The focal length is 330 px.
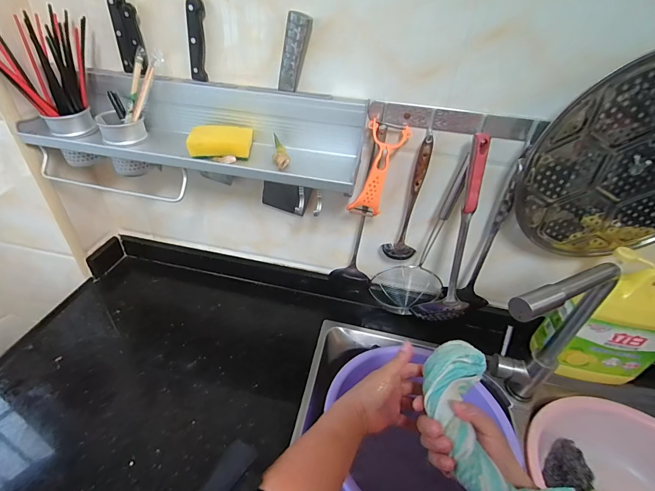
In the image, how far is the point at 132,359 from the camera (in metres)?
0.626

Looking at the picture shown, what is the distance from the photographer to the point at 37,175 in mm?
620

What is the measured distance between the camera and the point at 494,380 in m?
0.674

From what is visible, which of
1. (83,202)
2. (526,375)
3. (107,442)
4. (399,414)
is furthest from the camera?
(83,202)

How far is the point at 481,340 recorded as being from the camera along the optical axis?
29.62 inches

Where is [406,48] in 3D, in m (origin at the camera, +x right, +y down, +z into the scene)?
(0.115, -0.287, 0.500)

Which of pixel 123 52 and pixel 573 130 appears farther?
pixel 123 52

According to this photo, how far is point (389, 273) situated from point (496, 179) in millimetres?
276

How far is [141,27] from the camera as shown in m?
0.544

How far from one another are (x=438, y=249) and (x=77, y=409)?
715 millimetres

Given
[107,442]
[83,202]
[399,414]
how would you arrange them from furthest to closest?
[83,202] → [107,442] → [399,414]

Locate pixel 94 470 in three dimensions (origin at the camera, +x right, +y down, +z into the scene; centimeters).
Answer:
(-34.8, 33.5, 47.8)

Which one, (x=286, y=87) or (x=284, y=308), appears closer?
(x=286, y=87)

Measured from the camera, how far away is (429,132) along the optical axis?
55.3 centimetres

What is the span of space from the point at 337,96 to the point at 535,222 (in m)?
0.386

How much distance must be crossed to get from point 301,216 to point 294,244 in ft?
0.266

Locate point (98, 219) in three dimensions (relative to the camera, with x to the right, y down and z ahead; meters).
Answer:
(-0.544, -0.060, 0.779)

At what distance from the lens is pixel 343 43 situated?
51.3 cm

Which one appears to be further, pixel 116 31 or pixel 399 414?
pixel 116 31

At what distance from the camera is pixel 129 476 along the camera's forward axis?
1.562ft

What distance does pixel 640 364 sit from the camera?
632 mm

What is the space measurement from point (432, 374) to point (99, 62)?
2.443ft

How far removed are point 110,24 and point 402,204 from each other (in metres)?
0.581
